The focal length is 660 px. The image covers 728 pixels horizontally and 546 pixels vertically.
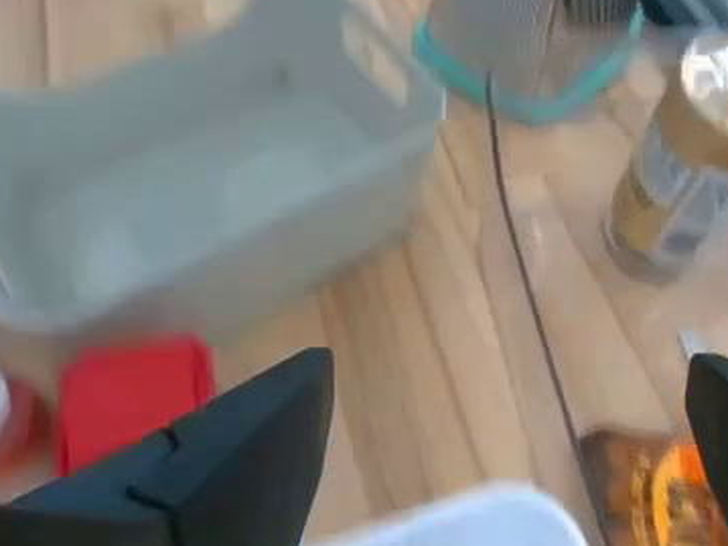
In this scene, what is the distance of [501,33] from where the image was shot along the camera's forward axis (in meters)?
0.36

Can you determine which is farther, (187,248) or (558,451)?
(187,248)

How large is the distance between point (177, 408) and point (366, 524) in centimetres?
10.3

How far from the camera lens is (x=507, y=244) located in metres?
0.35

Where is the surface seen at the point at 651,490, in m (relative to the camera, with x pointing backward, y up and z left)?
(-0.264, -0.092, -0.121)

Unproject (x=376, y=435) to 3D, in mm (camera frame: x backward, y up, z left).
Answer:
(-296, -72, -7)

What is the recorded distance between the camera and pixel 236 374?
1.029 ft

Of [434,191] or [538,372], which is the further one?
[434,191]

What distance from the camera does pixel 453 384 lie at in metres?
0.31

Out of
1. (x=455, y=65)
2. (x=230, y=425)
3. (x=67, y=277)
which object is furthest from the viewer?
(x=455, y=65)

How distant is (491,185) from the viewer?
367 millimetres

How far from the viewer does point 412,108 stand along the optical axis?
315mm

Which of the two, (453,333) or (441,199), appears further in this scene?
(441,199)

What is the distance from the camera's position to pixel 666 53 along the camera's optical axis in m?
0.42

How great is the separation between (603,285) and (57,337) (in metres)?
0.25

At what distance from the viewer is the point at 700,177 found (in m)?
0.26

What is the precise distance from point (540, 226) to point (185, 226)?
18.7 centimetres

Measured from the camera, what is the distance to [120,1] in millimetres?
446

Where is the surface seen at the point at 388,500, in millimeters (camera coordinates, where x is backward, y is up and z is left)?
(-282, -96, -11)

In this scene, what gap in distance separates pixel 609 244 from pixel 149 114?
0.26 metres

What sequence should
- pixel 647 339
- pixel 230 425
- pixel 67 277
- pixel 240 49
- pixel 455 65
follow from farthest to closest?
pixel 455 65
pixel 240 49
pixel 67 277
pixel 647 339
pixel 230 425

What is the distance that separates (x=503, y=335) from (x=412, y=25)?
23.0 centimetres

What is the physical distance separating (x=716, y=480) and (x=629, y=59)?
39.2cm
